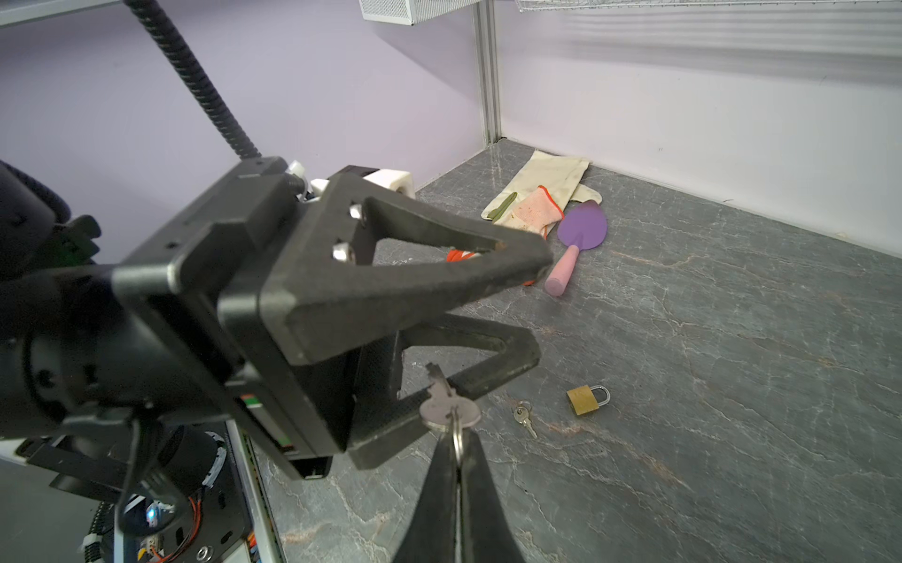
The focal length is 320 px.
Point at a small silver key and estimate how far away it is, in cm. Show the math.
Position in the image: (443, 399)
Endpoints: (424, 421), (455, 390)
Span in the image = sqrt((455 - 424)^2 + (421 - 390)^2) = 44 px
True span: about 1.5 cm
Depth = focal length * true span / span in the image = 320 * 1.5 / 44 = 10.9 cm
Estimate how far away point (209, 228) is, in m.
0.076
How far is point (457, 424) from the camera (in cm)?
9.5
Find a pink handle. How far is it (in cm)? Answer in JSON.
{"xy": [555, 284], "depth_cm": 40.5}
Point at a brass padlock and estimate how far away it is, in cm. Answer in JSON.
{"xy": [580, 395], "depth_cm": 33.1}
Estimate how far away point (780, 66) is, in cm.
41.0
